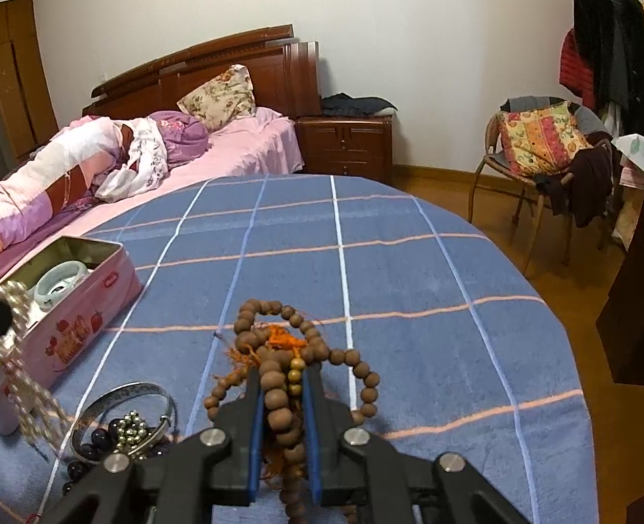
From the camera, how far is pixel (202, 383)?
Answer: Approximately 0.174 metres.
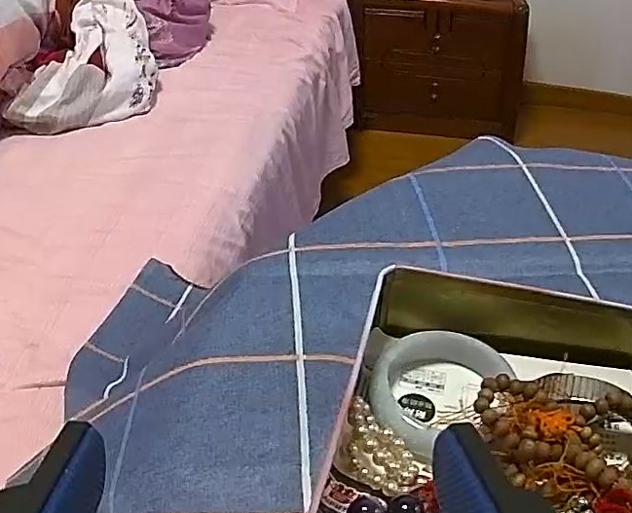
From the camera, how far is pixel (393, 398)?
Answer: Approximately 0.256 metres.
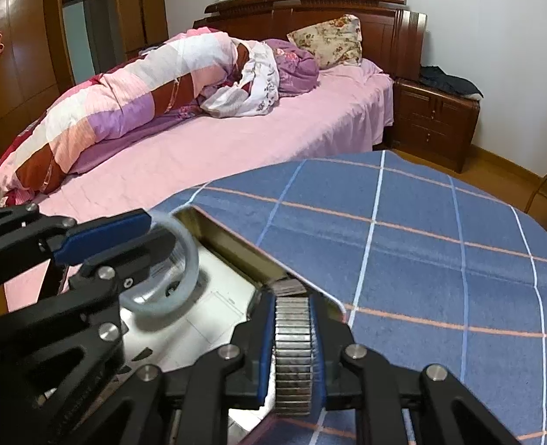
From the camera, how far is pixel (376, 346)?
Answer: Approximately 0.154 metres.
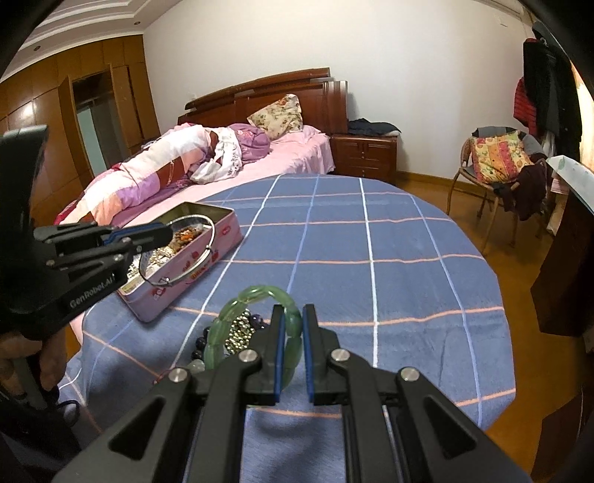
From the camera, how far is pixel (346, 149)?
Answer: Approximately 1.594 metres.
